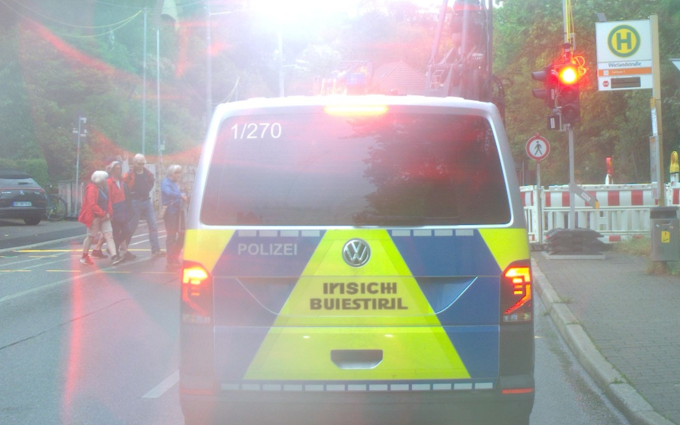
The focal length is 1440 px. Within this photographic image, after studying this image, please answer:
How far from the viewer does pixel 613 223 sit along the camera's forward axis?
24.0 metres

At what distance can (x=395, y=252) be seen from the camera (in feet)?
22.9

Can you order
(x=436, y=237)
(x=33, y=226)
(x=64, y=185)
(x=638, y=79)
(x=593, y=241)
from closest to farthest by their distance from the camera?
1. (x=436, y=237)
2. (x=638, y=79)
3. (x=593, y=241)
4. (x=33, y=226)
5. (x=64, y=185)

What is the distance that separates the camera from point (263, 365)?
7.02 metres

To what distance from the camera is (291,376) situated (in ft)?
23.1

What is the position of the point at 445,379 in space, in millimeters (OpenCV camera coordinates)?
(510, 809, 7009)

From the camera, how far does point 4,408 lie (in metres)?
9.59

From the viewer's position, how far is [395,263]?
701cm

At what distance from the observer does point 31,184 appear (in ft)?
120

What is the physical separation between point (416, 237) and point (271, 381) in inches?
39.1

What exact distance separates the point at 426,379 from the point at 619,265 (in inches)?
573

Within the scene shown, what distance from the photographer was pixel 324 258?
7008 mm

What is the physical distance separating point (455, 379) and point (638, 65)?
12760mm

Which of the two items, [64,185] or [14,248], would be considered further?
[64,185]

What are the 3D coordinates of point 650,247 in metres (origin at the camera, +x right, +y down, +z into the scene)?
(4.96, 0.55, 22.91)

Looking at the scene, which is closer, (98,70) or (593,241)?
(593,241)

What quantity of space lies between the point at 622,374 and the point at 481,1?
156 ft

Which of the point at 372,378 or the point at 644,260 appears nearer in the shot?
the point at 372,378

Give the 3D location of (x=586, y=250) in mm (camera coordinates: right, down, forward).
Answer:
(3793, 583, 22105)

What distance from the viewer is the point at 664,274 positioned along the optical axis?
18.8 m

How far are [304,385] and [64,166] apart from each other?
3805 cm

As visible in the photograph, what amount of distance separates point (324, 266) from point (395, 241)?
0.37m

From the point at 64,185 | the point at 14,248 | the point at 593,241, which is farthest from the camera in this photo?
the point at 64,185
